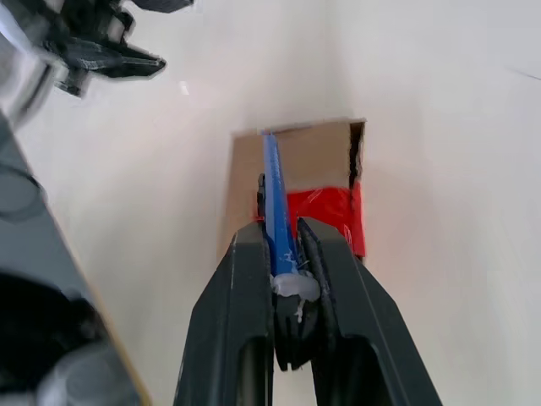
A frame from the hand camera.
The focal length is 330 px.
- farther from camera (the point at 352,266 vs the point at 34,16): The point at 34,16
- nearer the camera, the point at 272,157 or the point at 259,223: The point at 259,223
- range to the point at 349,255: 2.8 in
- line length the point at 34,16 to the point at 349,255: 8.1 in
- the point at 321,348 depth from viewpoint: 2.4 in
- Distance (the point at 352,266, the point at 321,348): 0.7 in
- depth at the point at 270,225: 3.3 in
